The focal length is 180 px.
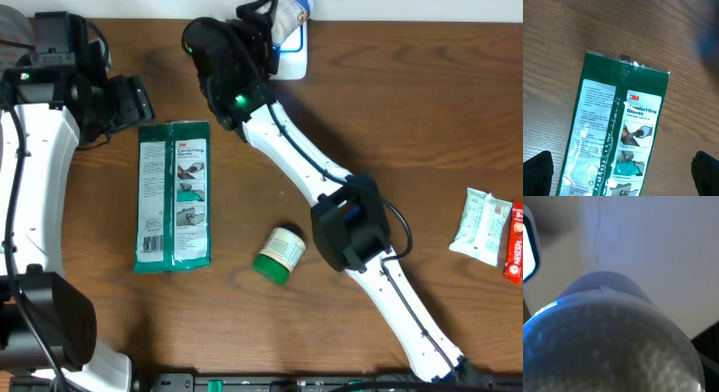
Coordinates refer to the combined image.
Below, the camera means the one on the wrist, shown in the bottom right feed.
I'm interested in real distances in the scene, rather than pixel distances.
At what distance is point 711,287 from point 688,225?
0.327 feet

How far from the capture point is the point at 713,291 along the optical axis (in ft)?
0.839

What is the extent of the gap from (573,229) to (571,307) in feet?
0.546

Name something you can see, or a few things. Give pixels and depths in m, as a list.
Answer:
- round translucent container [603,343]: 0.063 m

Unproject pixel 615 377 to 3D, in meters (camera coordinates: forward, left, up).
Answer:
(0.065, 0.002, -0.031)

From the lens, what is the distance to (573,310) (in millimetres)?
62

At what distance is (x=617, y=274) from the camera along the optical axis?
0.815ft

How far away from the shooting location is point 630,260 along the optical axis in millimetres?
229

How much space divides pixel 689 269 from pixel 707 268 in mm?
19

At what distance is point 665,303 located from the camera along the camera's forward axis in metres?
0.285

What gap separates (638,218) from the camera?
0.187 m

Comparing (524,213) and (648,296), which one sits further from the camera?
(648,296)

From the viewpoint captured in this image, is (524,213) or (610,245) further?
(610,245)

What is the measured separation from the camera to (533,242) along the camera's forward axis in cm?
15.3

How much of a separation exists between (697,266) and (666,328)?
18.1 centimetres

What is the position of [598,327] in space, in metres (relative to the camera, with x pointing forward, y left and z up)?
(0.063, 0.008, -0.012)

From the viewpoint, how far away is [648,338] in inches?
2.58

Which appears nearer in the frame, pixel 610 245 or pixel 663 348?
pixel 663 348
